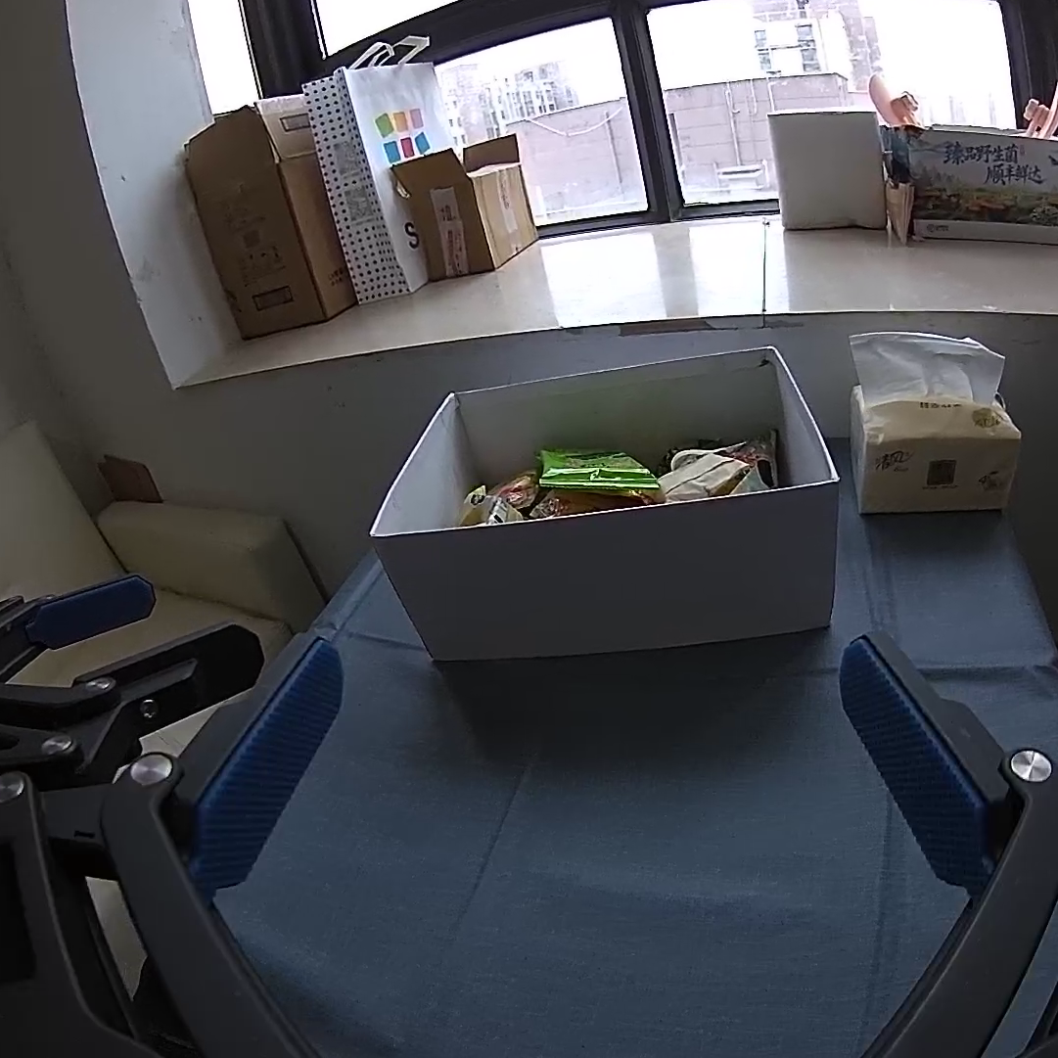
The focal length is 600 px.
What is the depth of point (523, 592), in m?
0.372
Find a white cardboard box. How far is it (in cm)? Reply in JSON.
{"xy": [685, 574], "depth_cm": 35.4}
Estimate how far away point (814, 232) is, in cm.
79.0
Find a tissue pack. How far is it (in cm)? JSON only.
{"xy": [936, 440], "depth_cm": 40.4}
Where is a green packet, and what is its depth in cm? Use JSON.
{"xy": [582, 472], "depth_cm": 43.1}
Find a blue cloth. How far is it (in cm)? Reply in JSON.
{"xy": [658, 851], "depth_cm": 27.0}
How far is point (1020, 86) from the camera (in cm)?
68.0
